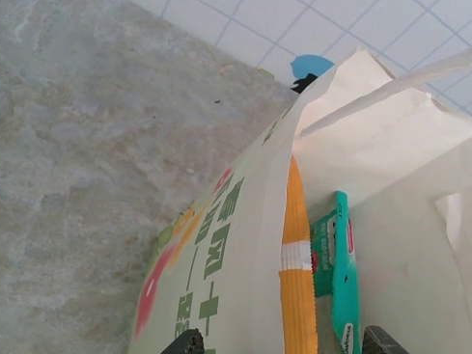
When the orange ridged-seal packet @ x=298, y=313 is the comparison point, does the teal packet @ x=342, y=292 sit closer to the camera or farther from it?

Farther.

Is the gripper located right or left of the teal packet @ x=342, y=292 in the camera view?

Left.

